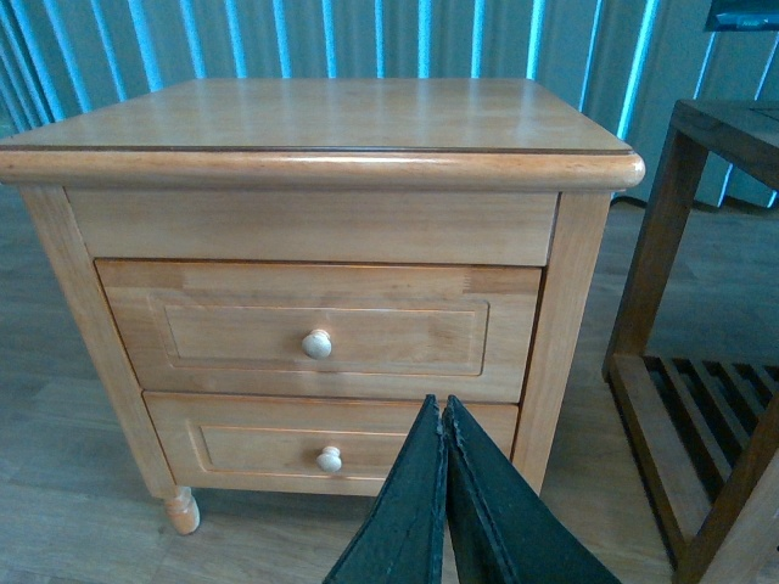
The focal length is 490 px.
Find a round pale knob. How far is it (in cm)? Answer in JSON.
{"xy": [318, 344], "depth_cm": 41.0}
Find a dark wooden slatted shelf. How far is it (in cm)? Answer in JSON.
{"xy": [700, 366], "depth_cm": 79.9}
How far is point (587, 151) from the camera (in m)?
0.33
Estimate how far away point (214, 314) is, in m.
0.42
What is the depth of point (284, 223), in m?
0.37
